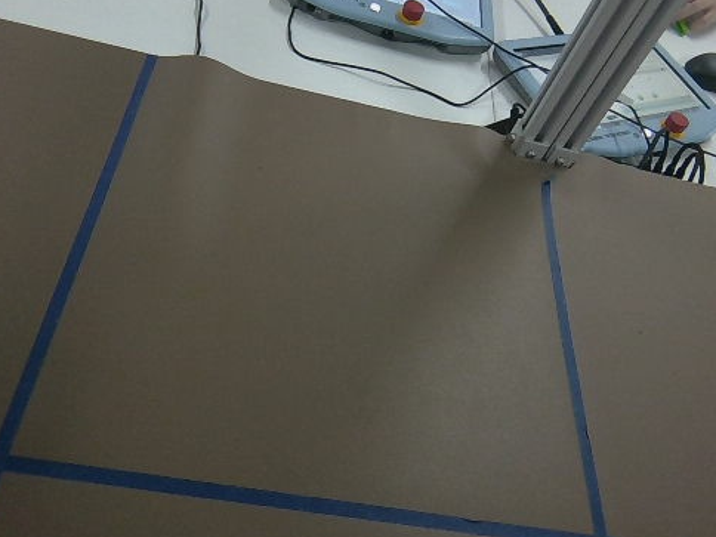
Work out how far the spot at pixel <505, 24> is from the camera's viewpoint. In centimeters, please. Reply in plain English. That's 103.4 cm.
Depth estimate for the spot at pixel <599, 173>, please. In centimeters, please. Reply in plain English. It's about 71.3 cm away.
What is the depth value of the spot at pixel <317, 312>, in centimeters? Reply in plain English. 53.1 cm.
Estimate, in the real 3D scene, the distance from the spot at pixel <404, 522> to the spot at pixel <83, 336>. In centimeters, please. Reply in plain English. 25.0 cm or so.
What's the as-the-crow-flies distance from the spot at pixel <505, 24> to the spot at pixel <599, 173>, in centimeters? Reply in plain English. Approximately 42.1 cm.
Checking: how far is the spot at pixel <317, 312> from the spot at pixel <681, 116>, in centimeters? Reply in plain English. It's about 64.9 cm.
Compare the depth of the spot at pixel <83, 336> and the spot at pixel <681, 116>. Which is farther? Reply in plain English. The spot at pixel <681, 116> is more distant.
